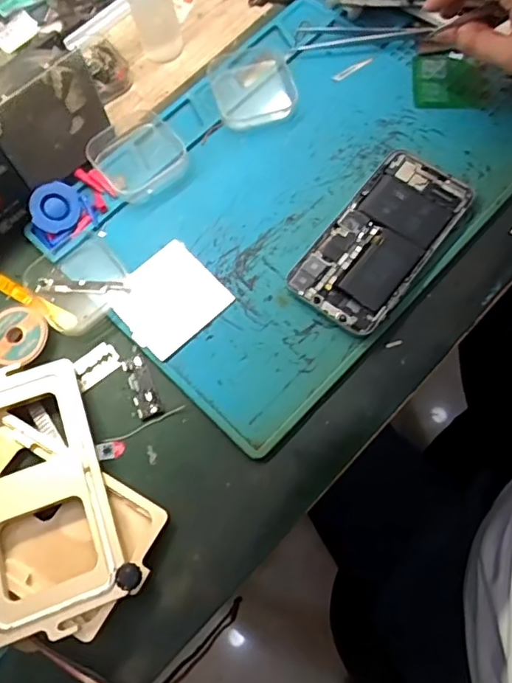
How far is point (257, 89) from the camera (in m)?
0.423
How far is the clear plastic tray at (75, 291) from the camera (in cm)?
38.6
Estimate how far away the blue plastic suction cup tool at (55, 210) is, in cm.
39.9
